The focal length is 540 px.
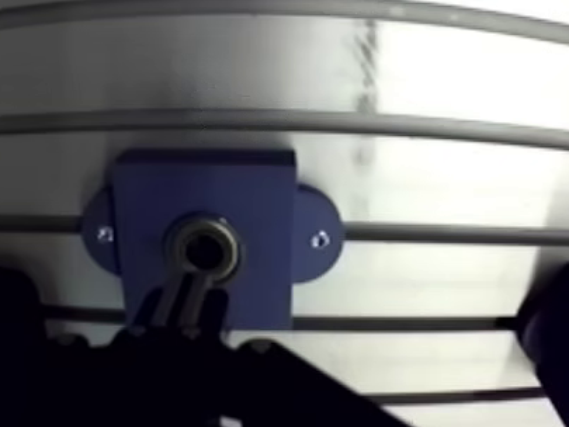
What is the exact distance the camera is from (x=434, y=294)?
257 millimetres

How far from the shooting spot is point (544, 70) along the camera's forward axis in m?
0.216

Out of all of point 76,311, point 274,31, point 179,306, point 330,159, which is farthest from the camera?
point 76,311

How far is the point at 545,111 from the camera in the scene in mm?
223

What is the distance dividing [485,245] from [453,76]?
0.084 metres

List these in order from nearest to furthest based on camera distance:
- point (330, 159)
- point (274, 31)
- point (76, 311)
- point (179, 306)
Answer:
point (179, 306) → point (274, 31) → point (330, 159) → point (76, 311)

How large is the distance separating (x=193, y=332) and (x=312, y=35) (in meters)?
0.134

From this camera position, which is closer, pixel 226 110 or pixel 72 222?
pixel 226 110

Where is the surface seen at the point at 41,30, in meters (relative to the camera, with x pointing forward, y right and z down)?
(0.210, -0.106, -0.082)

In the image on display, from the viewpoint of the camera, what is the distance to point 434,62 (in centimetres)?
21.6

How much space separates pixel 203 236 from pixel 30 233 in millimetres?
97

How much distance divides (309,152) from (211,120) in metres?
0.045

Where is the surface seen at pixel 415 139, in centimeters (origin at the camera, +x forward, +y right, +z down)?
(22.9, 5.7, -3.2)

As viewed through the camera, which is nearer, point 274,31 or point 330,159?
point 274,31

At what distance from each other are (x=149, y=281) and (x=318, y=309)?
8.4cm

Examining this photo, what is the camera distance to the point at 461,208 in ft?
0.787

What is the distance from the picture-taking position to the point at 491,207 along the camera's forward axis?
0.785 ft

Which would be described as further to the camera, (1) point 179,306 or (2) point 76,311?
(2) point 76,311

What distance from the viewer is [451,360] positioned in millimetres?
272

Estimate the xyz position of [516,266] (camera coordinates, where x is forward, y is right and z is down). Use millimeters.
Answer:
(252, 116, 25)

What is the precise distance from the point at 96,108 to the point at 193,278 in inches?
4.00

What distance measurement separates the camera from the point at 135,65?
217 mm

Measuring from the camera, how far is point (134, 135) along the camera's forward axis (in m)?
0.228
